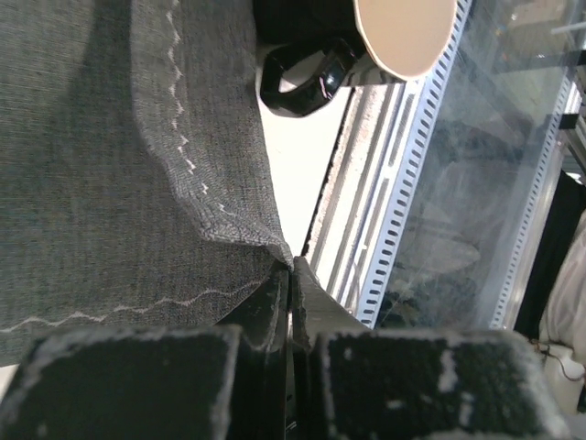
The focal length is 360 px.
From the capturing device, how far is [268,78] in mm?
204

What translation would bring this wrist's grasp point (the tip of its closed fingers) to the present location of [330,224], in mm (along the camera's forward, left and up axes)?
(176, -33, 15)

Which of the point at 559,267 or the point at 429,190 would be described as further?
the point at 559,267

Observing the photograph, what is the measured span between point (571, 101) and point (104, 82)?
2.566ft

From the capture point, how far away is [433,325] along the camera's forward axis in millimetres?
479

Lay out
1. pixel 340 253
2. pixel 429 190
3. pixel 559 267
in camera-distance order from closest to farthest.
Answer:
pixel 340 253
pixel 429 190
pixel 559 267

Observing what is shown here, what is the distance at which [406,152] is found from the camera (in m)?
0.373

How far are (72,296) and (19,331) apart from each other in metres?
0.029

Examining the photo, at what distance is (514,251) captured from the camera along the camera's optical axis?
24.20 inches

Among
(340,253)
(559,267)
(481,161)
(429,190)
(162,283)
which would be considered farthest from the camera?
(559,267)

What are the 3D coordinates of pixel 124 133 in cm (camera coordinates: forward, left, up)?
(20.2, 9.7, 5.0)

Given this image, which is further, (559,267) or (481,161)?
(559,267)

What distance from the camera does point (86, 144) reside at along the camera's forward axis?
0.194 metres

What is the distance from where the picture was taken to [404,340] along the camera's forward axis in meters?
0.034

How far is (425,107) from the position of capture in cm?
37.8

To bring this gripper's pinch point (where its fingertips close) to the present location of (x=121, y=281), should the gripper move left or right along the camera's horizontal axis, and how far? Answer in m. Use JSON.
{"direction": "left", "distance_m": 0.101}

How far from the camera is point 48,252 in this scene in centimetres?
19.2

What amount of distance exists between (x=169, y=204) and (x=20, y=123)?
3.26 inches

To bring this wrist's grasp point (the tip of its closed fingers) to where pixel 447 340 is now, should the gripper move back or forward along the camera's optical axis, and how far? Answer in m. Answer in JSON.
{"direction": "back", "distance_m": 0.116}

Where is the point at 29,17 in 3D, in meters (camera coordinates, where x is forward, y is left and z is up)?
(0.170, 0.128, 0.098)

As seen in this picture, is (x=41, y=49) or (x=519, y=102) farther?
(x=519, y=102)

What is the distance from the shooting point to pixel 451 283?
1.613 ft

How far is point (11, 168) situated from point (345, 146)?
23.8 centimetres

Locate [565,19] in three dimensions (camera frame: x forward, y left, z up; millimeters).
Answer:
(568, -433, 322)

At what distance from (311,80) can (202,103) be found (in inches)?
2.72

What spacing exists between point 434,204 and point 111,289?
355 millimetres

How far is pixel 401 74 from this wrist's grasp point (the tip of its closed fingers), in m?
0.111
